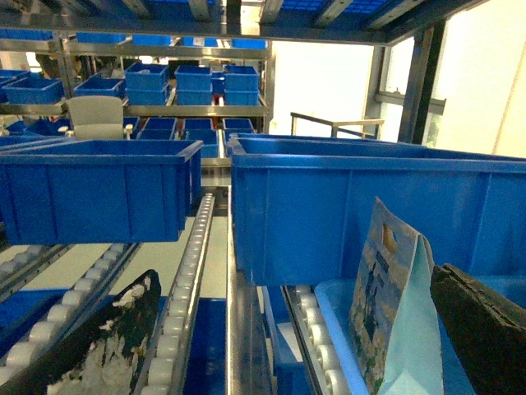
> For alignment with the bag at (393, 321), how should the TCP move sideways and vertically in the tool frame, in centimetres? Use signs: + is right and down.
8.7, 13.6
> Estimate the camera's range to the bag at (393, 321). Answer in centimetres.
25.5
